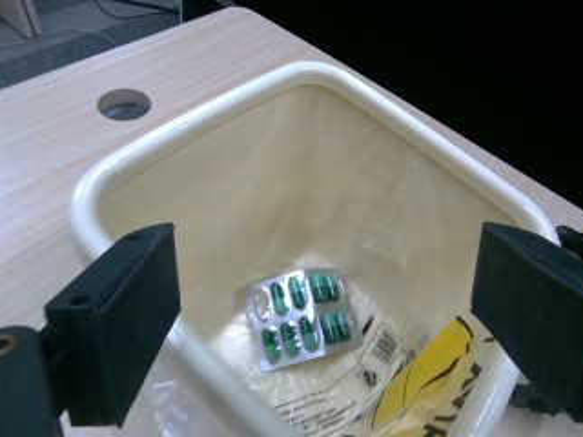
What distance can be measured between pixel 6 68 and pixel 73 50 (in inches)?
8.44

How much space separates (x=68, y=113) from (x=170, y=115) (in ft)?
0.300

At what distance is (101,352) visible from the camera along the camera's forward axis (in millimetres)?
64

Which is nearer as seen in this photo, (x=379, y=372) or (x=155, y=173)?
(x=155, y=173)

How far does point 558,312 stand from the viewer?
0.070 meters

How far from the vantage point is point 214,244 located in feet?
0.807

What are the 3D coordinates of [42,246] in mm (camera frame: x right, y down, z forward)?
(-180, 20, 287)

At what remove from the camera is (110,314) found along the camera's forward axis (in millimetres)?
66

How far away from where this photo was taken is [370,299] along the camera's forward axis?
0.928 ft

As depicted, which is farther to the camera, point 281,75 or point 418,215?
point 418,215

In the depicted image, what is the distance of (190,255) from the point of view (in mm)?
236

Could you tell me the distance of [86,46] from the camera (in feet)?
4.557

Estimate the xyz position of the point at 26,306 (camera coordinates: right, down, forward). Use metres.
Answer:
(-0.174, 0.058, 0.260)

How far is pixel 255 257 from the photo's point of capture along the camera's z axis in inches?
11.04

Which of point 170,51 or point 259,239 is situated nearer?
point 259,239

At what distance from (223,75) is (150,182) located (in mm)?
308

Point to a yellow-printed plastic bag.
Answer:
(403, 374)

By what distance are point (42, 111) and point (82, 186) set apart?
290 millimetres
